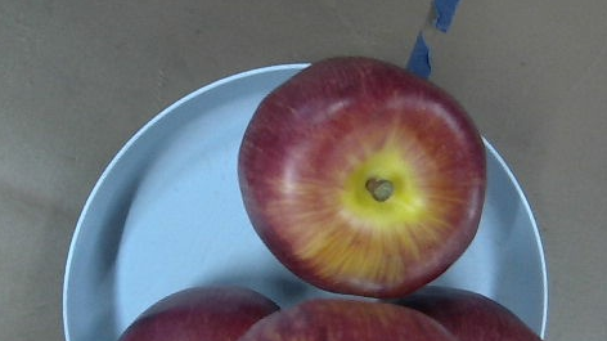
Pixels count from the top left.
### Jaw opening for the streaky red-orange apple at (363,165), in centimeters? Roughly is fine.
Best guess: 7 cm.

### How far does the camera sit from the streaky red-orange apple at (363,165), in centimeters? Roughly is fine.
It's about 17 cm away.

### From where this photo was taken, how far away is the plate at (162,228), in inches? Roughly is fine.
The camera is 9 in from the plate at (162,228).

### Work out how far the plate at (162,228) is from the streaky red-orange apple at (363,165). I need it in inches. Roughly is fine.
They're about 4 in apart.

